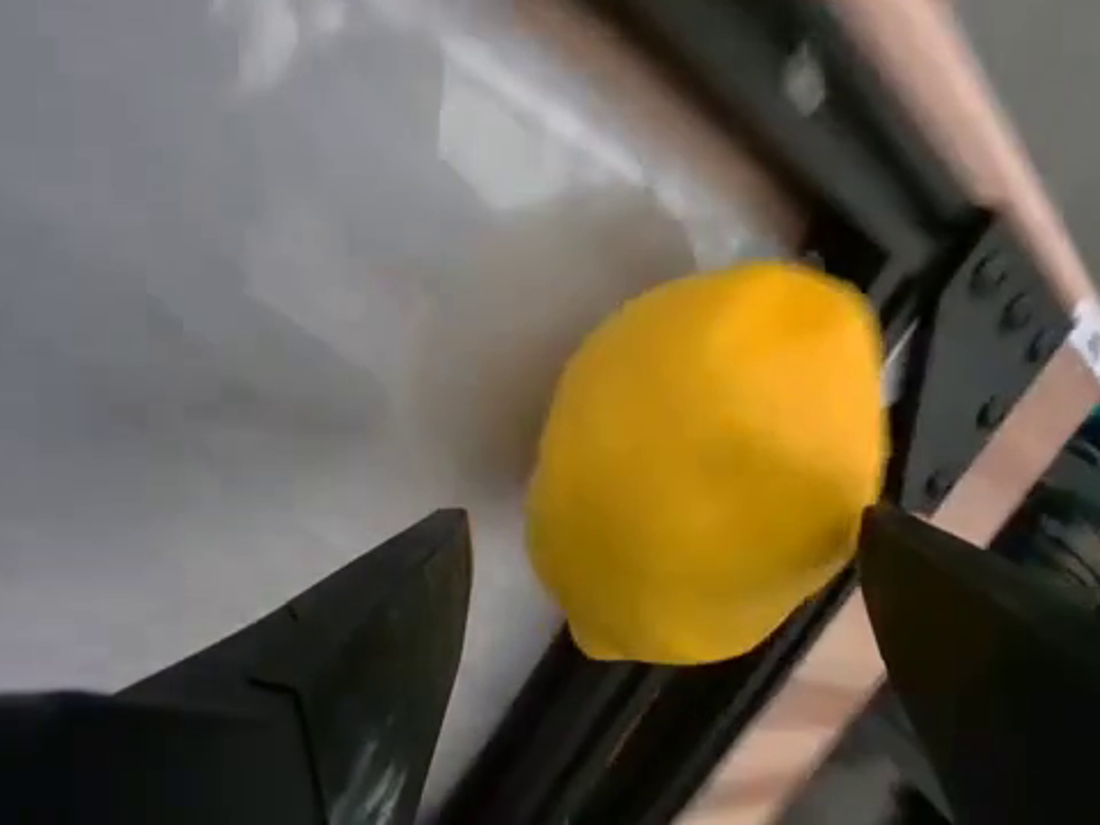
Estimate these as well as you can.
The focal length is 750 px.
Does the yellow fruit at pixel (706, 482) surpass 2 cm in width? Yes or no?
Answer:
yes
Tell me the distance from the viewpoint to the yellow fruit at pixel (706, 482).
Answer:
10.1 cm
